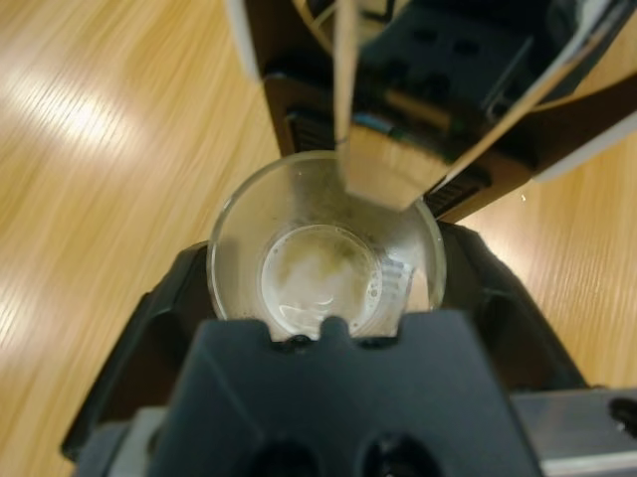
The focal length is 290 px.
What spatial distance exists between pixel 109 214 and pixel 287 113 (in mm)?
169

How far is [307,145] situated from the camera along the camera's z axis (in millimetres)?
109

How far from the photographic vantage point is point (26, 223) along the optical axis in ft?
0.632

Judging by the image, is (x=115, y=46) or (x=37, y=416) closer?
(x=37, y=416)

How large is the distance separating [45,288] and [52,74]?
16.4 centimetres

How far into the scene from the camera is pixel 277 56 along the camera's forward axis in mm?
73

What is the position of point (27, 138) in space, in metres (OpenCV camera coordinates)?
(-0.213, -0.085, 0.204)

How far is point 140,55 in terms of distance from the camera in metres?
0.221

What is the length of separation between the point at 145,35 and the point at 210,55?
5.4 centimetres

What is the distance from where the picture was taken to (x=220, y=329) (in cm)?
5.6

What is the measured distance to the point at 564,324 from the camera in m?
0.200

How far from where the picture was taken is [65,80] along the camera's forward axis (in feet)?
0.702

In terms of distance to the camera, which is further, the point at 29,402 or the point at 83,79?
the point at 83,79

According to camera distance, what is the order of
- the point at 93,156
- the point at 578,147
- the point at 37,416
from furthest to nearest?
the point at 93,156 > the point at 37,416 > the point at 578,147

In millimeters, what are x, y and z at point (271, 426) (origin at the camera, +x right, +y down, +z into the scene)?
(-8, 24, 43)

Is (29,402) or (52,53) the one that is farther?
(52,53)

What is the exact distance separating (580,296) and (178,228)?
28.1cm

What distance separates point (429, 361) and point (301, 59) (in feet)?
0.243

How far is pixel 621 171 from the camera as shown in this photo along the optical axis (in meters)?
0.225

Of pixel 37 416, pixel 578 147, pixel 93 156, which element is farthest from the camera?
pixel 93 156

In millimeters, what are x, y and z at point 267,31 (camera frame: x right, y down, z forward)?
(-13, -51, 67)

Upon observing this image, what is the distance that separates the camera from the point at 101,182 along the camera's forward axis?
0.201 meters

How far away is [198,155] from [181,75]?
0.224ft
